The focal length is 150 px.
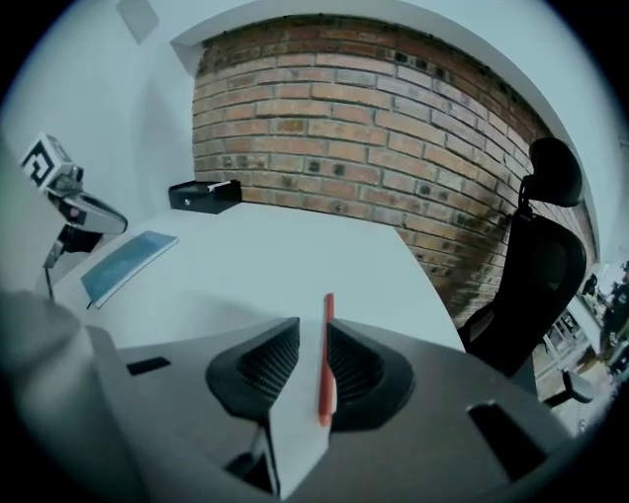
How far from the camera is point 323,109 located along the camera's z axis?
334 mm

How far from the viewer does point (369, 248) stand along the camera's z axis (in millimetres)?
329

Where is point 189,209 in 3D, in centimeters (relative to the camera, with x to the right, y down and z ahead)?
(-42.0, -14.1, 40.3)

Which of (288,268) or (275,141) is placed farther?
(275,141)

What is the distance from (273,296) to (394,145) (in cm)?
50.3

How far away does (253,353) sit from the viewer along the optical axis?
0.191 ft

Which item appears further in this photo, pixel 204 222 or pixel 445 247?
pixel 445 247

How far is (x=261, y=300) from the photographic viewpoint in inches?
7.31

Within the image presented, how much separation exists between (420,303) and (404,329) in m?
0.065

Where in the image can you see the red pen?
(323, 360)

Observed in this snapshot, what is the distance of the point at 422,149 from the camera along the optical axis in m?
0.342

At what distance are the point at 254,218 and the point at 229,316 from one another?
30.1 centimetres

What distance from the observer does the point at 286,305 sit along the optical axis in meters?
0.185

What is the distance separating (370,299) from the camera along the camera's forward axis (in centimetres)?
20.6

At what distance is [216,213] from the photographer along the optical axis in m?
0.399

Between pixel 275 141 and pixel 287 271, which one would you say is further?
pixel 275 141

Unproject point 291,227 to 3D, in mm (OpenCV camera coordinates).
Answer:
(-59, -61, 375)

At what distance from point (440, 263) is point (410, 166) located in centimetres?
41.5
